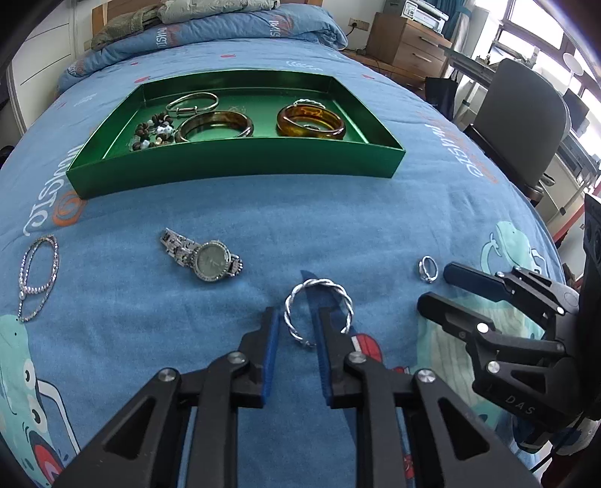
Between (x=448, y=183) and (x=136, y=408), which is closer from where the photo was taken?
(x=136, y=408)

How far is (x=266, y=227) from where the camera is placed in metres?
0.15

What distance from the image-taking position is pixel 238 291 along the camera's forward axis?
12.3 centimetres

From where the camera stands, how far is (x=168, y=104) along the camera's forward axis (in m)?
0.23

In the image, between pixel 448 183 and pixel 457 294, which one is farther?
pixel 448 183

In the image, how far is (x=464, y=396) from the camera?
4.24 inches

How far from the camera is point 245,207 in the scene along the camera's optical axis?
15.3 cm

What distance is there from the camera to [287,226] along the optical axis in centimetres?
15.0

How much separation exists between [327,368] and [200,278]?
85mm

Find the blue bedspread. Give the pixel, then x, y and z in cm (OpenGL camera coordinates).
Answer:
(338, 210), at (3.0, 3.1, -16.4)

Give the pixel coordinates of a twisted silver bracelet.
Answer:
(318, 306)

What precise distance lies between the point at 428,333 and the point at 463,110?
1953 mm

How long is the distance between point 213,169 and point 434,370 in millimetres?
211

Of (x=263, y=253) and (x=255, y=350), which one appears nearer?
(x=255, y=350)

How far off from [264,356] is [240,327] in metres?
0.04

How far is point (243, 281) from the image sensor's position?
0.415 feet

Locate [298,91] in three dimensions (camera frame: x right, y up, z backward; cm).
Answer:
(0.1, 24.6, -28.8)

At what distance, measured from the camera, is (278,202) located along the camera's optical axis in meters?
0.16

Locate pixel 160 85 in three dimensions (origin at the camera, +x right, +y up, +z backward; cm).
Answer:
(-20.1, 24.6, -22.7)
